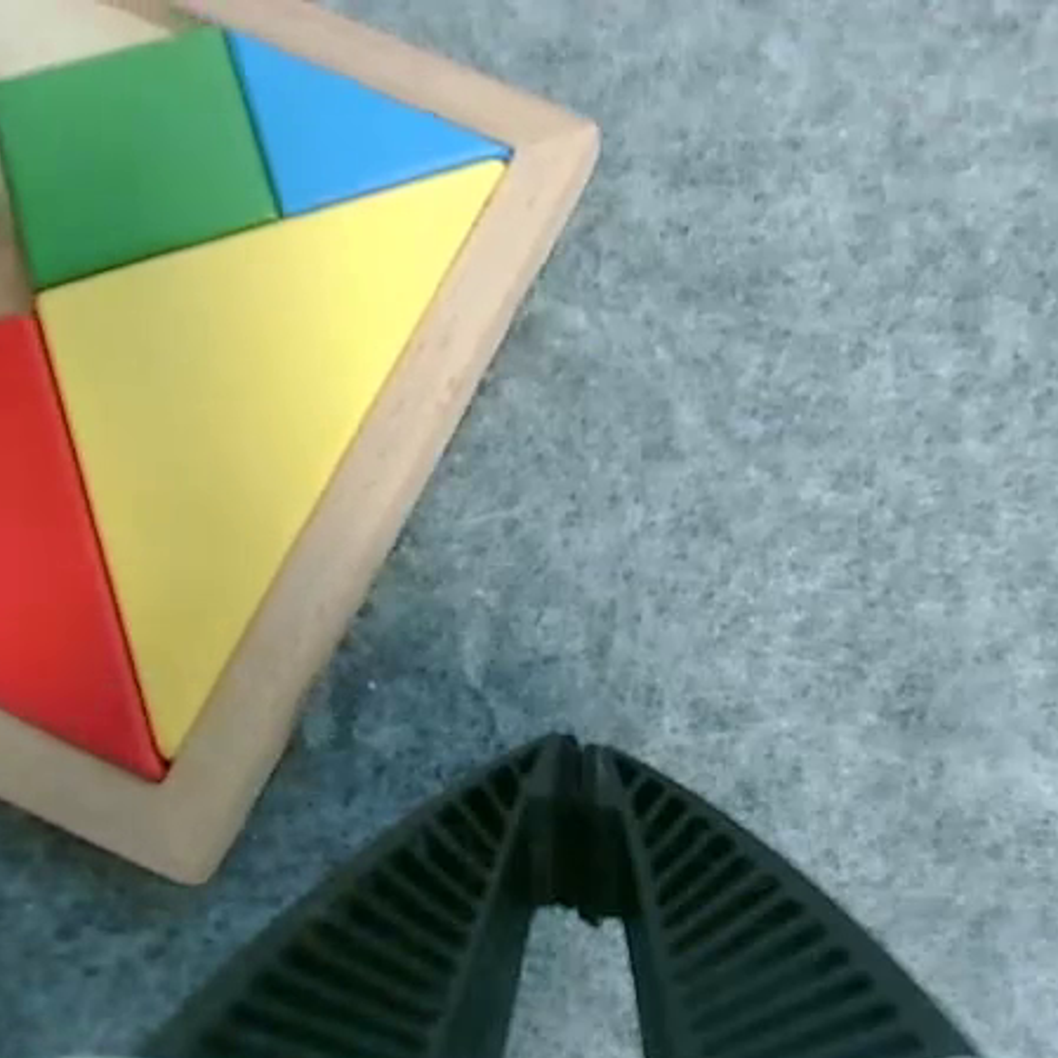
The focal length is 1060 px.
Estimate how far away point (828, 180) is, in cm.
16.6
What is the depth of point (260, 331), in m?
0.15
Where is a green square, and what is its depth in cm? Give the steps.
Pixel: (128, 147)
Opposite edges: (9, 188), (250, 122)
Size in pixels = √((250 − 9)² + (188 − 122)²) = 250 px
Real size ≈ 3.4 cm
Distance from the camera = focal length × real size / size in pixels = 1060 × 3.4 / 250 = 14.4 cm
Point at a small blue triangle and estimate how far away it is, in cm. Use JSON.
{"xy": [335, 140], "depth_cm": 15.4}
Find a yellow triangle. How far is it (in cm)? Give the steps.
Pixel: (222, 366)
Opposite edges: (43, 297), (335, 460)
Size in pixels = √((335 − 43)² + (460 − 297)²) = 334 px
Real size ≈ 4.6 cm
Distance from the camera = focal length × real size / size in pixels = 1060 × 4.6 / 334 = 14.6 cm
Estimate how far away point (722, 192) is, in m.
0.17
